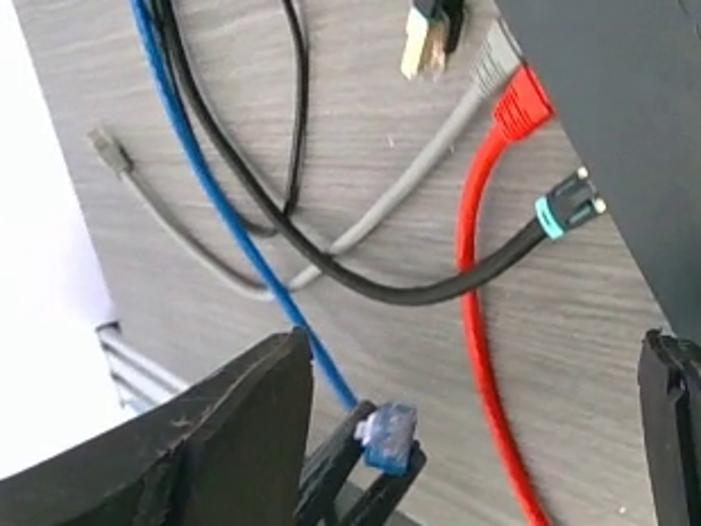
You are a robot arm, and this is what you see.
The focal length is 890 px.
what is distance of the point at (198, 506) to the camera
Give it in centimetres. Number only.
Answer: 9.3
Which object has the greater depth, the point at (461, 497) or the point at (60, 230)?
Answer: point at (60, 230)
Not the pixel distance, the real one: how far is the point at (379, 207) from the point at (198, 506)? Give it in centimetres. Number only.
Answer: 22.4
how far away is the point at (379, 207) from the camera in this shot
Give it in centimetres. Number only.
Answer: 31.1
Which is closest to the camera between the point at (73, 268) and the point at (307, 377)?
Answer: point at (307, 377)
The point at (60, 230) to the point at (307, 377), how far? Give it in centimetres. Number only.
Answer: 67.7
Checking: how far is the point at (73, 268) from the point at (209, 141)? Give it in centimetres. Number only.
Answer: 38.2
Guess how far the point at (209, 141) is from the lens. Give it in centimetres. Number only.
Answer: 44.6
